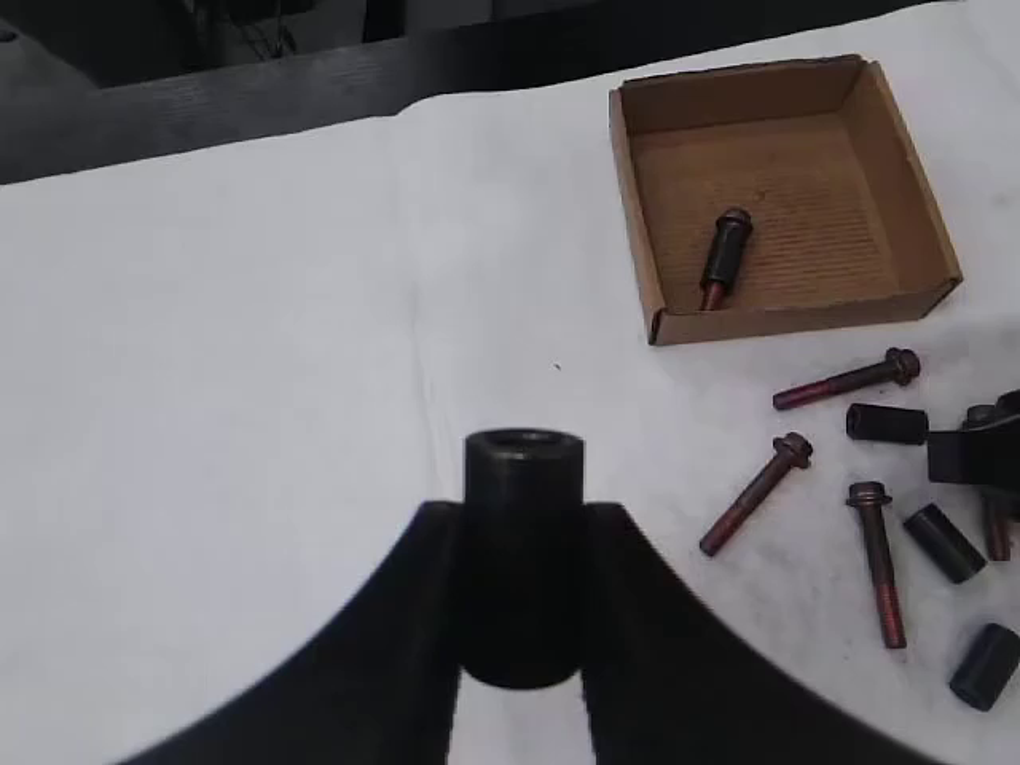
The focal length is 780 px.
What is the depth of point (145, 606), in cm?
37.7
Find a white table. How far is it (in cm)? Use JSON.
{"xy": [239, 321], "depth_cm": 44.4}
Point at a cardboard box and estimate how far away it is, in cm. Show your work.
Position in the image: (797, 321)
Edges: (625, 216), (929, 181)
Apparent size = sqrt((929 - 625)^2 + (216 - 181)^2) = 306 px
Physical size ≈ 15.9 cm
Distance = focal length * physical size / apparent size = 780 * 15.9 / 306 = 40.5 cm
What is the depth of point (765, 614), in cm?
36.3
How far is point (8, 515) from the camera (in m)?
0.40
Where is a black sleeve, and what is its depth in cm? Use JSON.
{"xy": [525, 478], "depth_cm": 10.6}
